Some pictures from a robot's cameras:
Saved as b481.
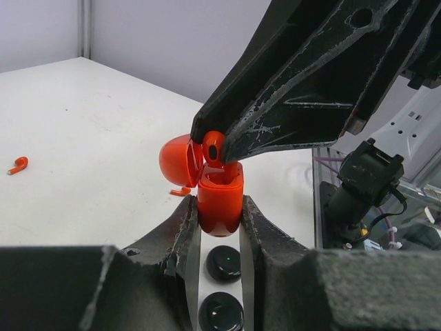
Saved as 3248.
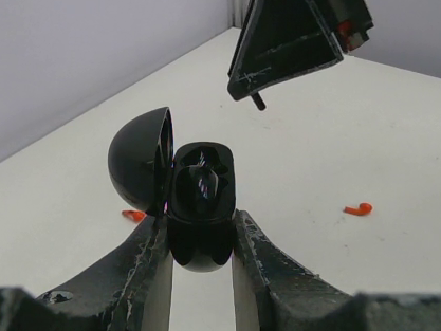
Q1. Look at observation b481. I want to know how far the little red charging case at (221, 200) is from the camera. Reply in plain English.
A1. By my estimate, the little red charging case at (221, 200) is 114 mm from the camera.

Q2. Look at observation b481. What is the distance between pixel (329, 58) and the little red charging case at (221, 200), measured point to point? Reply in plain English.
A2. The segment joining pixel (329, 58) and the little red charging case at (221, 200) has a length of 74 mm.

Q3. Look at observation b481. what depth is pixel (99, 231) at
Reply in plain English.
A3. The camera is separated from pixel (99, 231) by 330 mm.

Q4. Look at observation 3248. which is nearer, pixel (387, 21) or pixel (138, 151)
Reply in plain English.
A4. The nearer to the camera, of pixel (387, 21) and pixel (138, 151), is pixel (138, 151).

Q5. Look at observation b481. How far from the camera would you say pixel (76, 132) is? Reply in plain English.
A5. The range from the camera to pixel (76, 132) is 476 mm.

